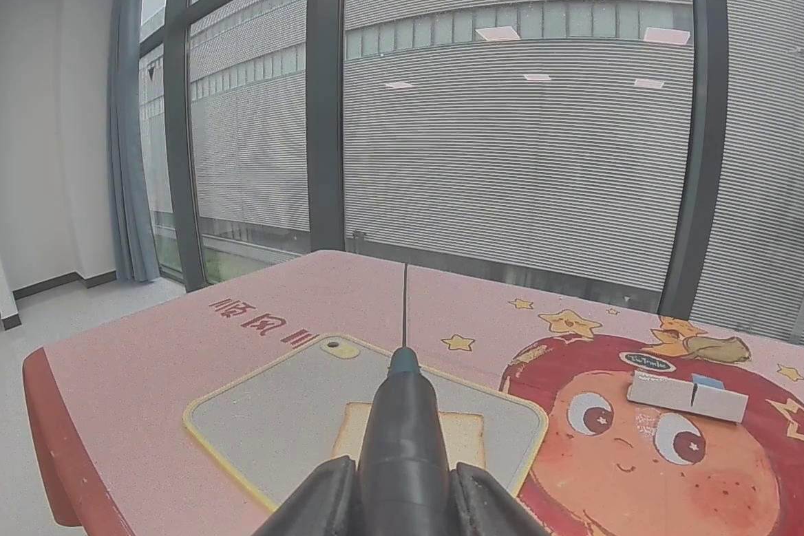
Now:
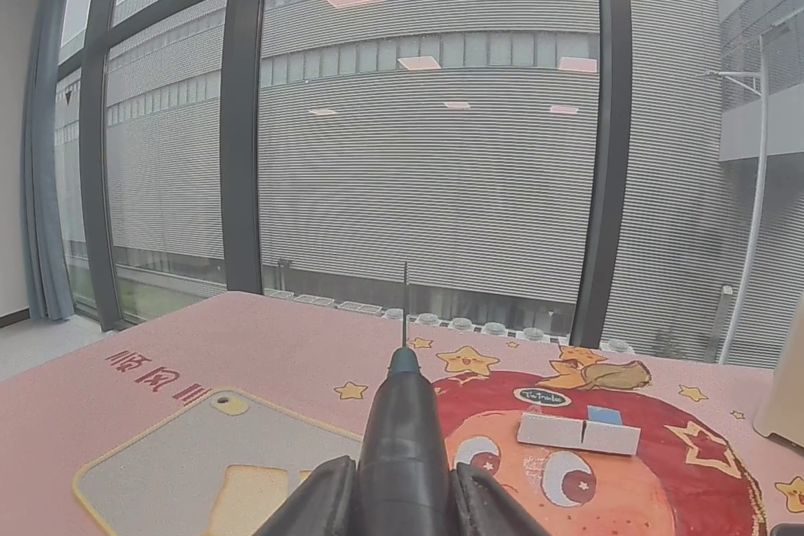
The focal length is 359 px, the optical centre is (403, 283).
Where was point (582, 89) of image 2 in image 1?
[668, 61]
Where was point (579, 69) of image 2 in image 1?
[665, 41]
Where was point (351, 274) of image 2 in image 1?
[431, 246]
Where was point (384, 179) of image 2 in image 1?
[467, 152]
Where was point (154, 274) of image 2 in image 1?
[236, 244]
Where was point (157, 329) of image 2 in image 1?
[256, 281]
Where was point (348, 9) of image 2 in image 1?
out of view
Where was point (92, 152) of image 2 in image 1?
[174, 127]
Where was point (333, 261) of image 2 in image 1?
[413, 233]
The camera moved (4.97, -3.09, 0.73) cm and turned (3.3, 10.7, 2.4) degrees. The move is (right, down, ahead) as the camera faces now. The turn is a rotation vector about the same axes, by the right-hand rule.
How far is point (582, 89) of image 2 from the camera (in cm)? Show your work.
Same point in image 1: (668, 61)
Lens distortion: too large to triangulate
Estimated depth ≈ 104.8 cm
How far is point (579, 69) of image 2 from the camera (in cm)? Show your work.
Same point in image 1: (665, 41)
Lens distortion: too large to triangulate
Estimated depth ≈ 103.3 cm
